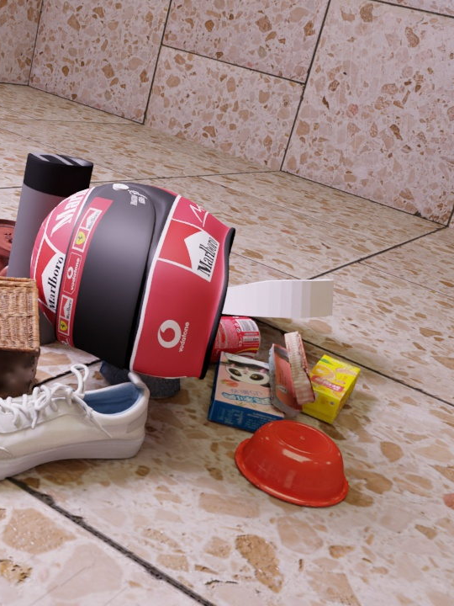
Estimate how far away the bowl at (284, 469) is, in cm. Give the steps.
Edge pixels: (237, 447), (348, 490)
Real size across the view ≈ 13.2 cm
Size in the image = sqrt((348 - 237)^2 + (490 - 447)^2) = 119 px
Focal length ≈ 770 px
Depth = focal length * real size / size in the image = 770 * 13.2 / 119 = 85.4 cm
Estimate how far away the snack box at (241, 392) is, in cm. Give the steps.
Edge pixels: (245, 356), (245, 430)
Real size across the view ≈ 9.5 cm
Size in the image = 430 - 356 = 74 px
Depth = focal length * real size / size in the image = 770 * 9.5 / 74 = 98.9 cm
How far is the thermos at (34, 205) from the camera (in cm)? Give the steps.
Edge pixels: (79, 158), (42, 345)
Real size across the view ≈ 24.6 cm
Size in the image = sqrt((79 - 42)^2 + (345 - 158)^2) = 191 px
Depth = focal length * real size / size in the image = 770 * 24.6 / 191 = 99.2 cm
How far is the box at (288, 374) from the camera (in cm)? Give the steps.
Edge pixels: (276, 344), (293, 418)
Real size across the view ≈ 9.7 cm
Size in the image = sqrt((293 - 276)^2 + (418 - 344)^2) = 76 px
Depth = focal length * real size / size in the image = 770 * 9.7 / 76 = 98.3 cm
